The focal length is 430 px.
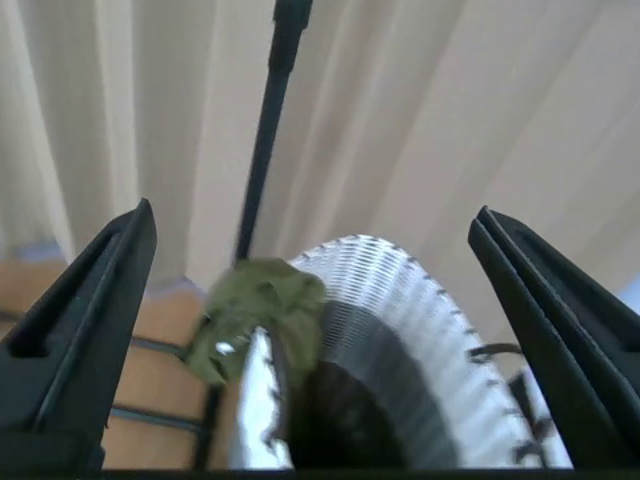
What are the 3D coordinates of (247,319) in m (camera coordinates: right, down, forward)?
(-0.085, 0.092, 0.498)

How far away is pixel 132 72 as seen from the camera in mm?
682

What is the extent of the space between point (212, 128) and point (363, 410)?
0.587 m

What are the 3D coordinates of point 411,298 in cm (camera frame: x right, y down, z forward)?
(14.2, 9.2, 69.7)

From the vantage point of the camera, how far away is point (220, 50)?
65.2 cm

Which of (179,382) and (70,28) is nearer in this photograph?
(70,28)

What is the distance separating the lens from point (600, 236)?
2.855ft

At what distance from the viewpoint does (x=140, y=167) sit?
0.824 metres

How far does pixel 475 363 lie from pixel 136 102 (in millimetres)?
669

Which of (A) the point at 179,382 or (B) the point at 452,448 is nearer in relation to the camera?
(B) the point at 452,448

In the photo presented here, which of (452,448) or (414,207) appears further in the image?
(414,207)

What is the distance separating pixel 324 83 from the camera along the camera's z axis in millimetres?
709

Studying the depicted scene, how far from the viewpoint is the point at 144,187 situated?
85.1 cm

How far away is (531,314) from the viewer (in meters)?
0.135

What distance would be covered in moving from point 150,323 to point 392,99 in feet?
2.230

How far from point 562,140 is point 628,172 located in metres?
0.128

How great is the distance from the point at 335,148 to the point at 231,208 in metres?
0.257

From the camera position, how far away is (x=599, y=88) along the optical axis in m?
0.730

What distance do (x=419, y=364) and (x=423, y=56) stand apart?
0.478m

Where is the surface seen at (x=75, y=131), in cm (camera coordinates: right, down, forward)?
(-44.8, -19.9, 75.4)

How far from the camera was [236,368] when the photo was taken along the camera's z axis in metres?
0.523
